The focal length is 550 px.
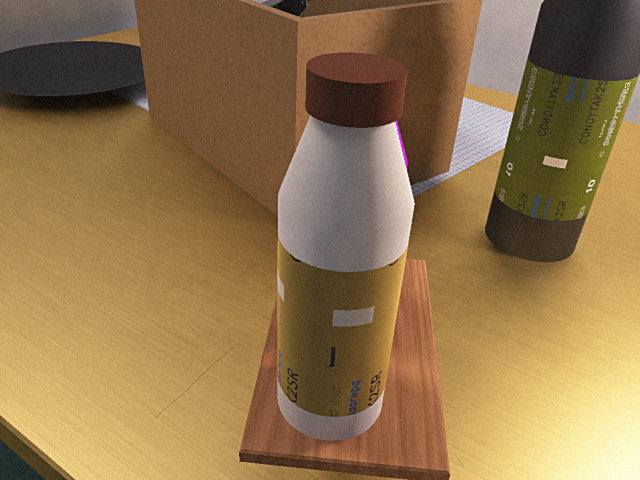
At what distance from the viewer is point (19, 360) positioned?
1.119 ft

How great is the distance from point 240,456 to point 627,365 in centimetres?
27.0

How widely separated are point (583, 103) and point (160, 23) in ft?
1.337

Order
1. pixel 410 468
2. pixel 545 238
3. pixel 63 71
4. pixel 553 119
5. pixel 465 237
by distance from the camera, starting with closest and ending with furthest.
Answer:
pixel 410 468 → pixel 553 119 → pixel 545 238 → pixel 465 237 → pixel 63 71

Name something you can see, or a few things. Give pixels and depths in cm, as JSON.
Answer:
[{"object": "plate", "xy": [70, 69], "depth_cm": 78.8}]

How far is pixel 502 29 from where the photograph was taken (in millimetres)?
1009

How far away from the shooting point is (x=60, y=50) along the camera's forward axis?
0.826 m

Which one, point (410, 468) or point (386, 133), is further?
point (410, 468)

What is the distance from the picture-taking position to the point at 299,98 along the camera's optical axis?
0.415 metres

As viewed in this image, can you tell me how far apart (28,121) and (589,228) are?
24.03 inches

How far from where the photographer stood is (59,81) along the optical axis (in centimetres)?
74.5

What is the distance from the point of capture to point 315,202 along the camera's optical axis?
170mm

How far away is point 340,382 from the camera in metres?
0.207

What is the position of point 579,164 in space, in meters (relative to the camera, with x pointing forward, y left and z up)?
(0.404, -0.189, 0.055)

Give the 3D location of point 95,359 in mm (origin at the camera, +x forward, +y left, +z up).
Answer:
(345, 139, -74)

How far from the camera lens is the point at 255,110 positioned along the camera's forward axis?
46.6cm

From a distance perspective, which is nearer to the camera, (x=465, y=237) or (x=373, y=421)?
(x=373, y=421)

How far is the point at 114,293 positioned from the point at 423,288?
0.222 metres
